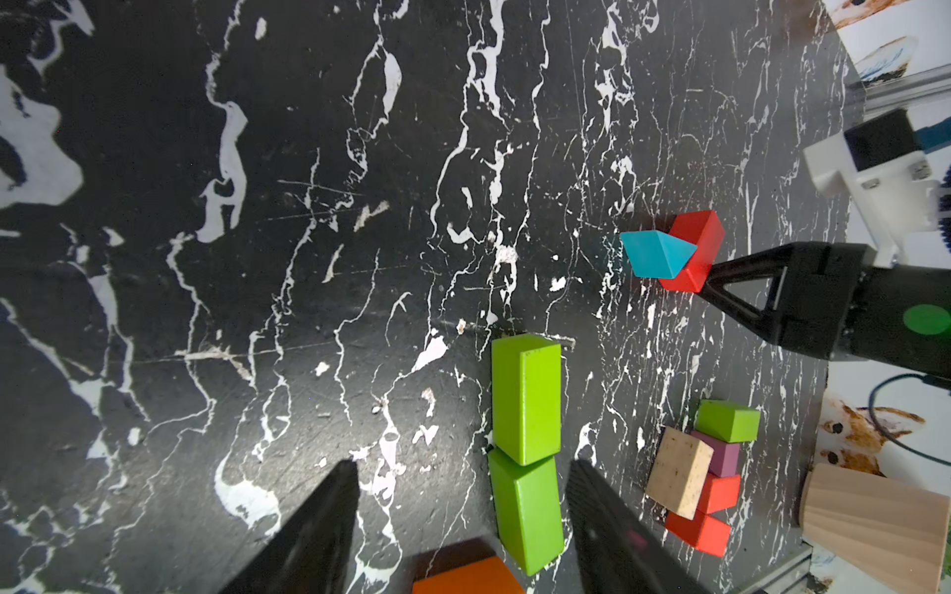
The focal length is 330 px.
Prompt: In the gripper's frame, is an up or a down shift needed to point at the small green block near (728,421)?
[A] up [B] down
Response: [B] down

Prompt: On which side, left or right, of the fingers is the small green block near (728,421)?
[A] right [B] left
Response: [A] right

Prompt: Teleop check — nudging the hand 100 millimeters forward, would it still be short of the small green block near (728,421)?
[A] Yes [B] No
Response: [A] Yes

